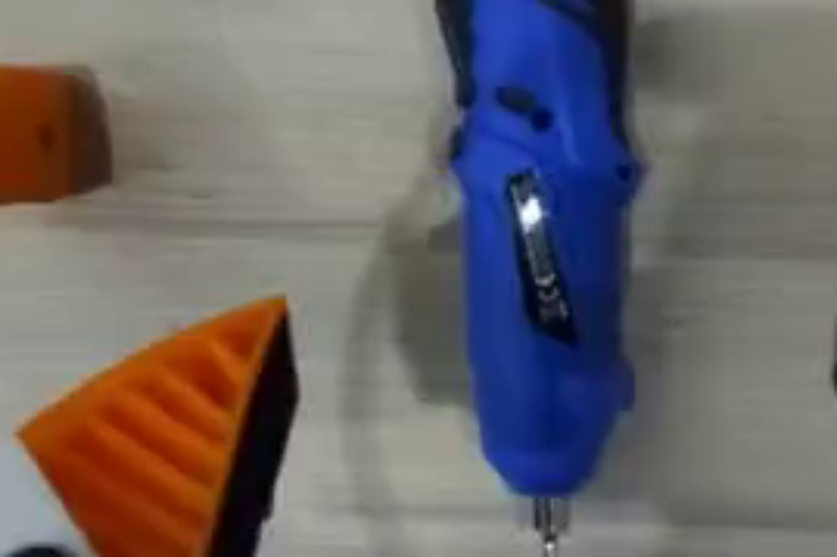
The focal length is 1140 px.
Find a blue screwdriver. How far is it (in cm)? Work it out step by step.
Location: (539, 4)
Opposite edges: (458, 181), (638, 169)
Apparent span = √((638 - 458)² + (181 - 169)²) = 180 px
Actual span ≈ 5.2 cm
Distance = focal length × actual span / apparent span = 1140 × 5.2 / 180 = 32.9 cm
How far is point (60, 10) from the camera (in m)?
0.355
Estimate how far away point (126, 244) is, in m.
0.363
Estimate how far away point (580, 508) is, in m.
0.370
